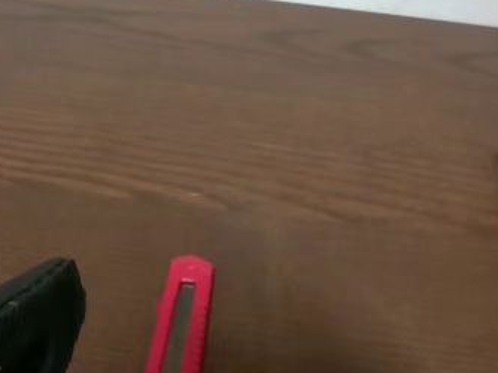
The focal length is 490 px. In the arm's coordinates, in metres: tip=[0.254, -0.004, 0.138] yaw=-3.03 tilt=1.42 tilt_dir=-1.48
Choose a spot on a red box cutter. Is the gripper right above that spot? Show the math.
Red box cutter: at (178, 345)
Where the gripper would land: below the picture
Error right in the picture ≈ -0.045 m
Error up in the picture ≈ 0.069 m
Picture right, in the arm's axes = (cos(yaw), sin(yaw)) = (cos(-3.03), sin(-3.03)) = (-0.994, -0.111)
Picture up, in the arm's axes = (-sin(yaw), cos(yaw)) = (0.111, -0.994)
Move = error right · picture right + error up · picture up = -0.045 · (-0.994, -0.111) + 0.069 · (0.111, -0.994) = (0.052, -0.064) m
New position = tip + move = (0.254, -0.004) + (0.052, -0.064) = (0.306, -0.068) m
Length of the move = √(0.052² + (-0.064)²) = 0.082 m
Lined up (within 0.02 m)? 0.082 ≥ 0.02, so no
